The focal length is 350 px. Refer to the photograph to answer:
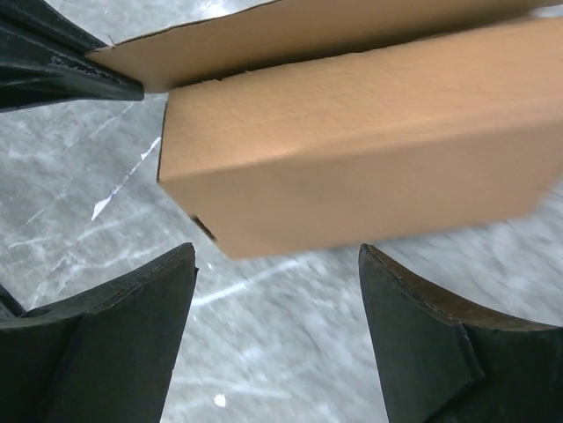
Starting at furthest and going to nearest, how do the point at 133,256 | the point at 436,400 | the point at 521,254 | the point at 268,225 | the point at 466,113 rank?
the point at 133,256, the point at 521,254, the point at 268,225, the point at 466,113, the point at 436,400

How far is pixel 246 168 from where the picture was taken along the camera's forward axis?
140mm

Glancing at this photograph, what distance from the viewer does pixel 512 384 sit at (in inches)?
2.07

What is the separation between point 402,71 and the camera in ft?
0.45

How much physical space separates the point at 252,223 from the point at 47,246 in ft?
0.67

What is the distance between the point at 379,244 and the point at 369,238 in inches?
1.41

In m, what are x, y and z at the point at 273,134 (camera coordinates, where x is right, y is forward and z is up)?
(-0.006, 0.140, 0.030)

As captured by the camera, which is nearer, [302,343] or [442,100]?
[442,100]

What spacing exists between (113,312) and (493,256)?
0.767 feet

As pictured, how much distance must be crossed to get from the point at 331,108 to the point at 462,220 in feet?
0.37

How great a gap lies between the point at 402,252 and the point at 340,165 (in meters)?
0.12

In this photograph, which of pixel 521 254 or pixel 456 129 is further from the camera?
pixel 521 254

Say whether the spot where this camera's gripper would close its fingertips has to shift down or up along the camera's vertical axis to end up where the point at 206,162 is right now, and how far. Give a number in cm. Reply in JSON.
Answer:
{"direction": "up", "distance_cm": 3.8}

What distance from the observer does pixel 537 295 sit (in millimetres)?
229

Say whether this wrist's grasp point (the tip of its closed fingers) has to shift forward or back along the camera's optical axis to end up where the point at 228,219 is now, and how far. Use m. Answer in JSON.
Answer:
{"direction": "forward", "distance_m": 0.025}

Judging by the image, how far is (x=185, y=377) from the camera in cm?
27.3

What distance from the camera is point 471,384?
2.31 inches

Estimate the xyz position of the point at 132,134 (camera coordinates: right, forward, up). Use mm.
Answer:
(-117, 259, 56)

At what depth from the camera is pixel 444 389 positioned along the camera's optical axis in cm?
6.8

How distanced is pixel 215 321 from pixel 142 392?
171 millimetres

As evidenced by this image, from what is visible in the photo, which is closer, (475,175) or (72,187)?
(475,175)

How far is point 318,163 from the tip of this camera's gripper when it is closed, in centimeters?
4.2

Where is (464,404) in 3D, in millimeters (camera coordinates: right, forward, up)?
(34, 65, -37)

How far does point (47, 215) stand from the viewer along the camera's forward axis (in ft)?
0.91

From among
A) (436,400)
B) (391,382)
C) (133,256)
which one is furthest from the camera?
(133,256)

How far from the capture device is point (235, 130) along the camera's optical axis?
0.473ft

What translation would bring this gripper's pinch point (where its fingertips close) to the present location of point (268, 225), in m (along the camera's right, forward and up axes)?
(-0.005, 0.033, 0.010)
